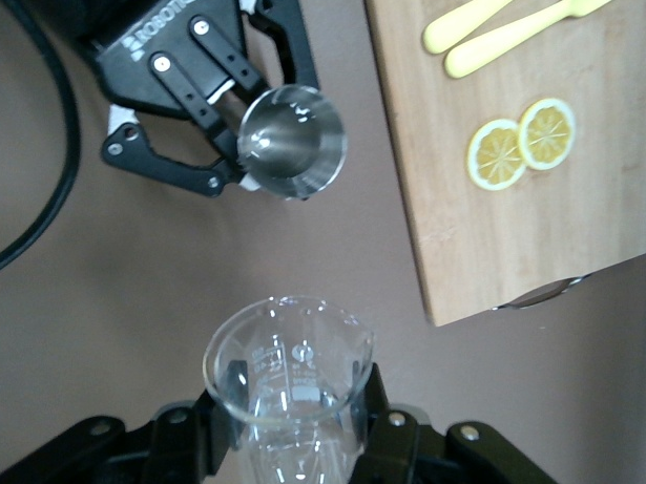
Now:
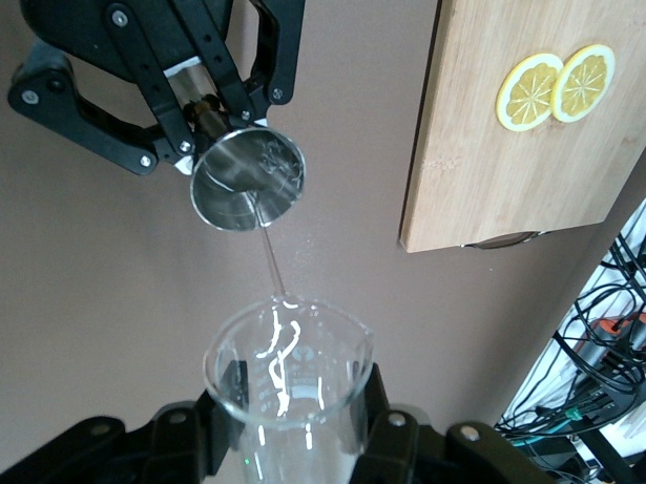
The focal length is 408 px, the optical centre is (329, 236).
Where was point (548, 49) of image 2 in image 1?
[497, 116]
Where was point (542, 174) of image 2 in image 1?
[548, 221]
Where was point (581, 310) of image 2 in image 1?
out of view
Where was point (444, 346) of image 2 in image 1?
[526, 423]
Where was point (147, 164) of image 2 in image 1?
moved
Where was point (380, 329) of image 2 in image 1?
[443, 412]
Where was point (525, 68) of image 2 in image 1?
[481, 136]
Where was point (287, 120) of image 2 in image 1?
[287, 233]
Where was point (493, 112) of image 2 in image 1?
[468, 180]
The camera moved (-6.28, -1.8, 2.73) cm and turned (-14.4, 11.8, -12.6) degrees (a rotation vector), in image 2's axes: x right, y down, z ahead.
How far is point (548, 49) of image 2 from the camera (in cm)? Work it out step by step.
Match in image 1: (497, 116)
Lens distortion: small
With the camera's turn undone = (497, 116) rotated by (14.4, -11.8, 12.6) degrees = (450, 41)
Parallax in x = 450 - 548 = -98 px
Pixels from centre = 450 - 329 = 121 px
Depth = (focal length * move right - pixels from centre * move ahead) / parallax = (408 * (-6.28) - 121 * 2.73) / (-98) = (-2562.24 - 330.33) / (-98) = -2892.57 / (-98) = 29.5 cm
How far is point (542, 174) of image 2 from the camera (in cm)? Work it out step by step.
Match in image 1: (548, 221)
Lens distortion: small
With the camera's turn undone = (548, 221) rotated by (14.4, -11.8, 12.6) degrees = (463, 159)
Parallax in x = 463 - 542 = -79 px
Pixels from centre = 463 - 329 = 134 px
Depth = (focal length * move right - pixels from centre * move ahead) / parallax = (408 * (-6.28) - 134 * 2.73) / (-79) = (-2562.24 - 365.82) / (-79) = -2928.06 / (-79) = 37.1 cm
